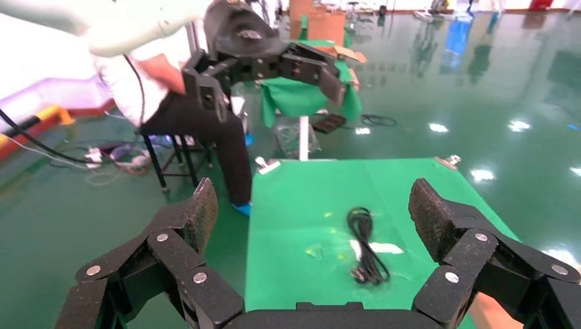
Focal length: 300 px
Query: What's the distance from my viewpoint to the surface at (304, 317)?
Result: 0.07 m
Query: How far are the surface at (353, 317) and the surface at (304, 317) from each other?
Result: 0.01 m
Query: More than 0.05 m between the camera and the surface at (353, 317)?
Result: Yes
